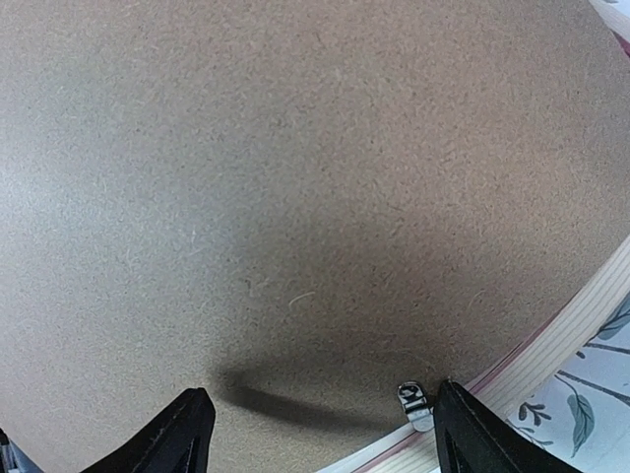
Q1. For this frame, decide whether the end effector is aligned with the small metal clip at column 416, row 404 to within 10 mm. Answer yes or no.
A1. No

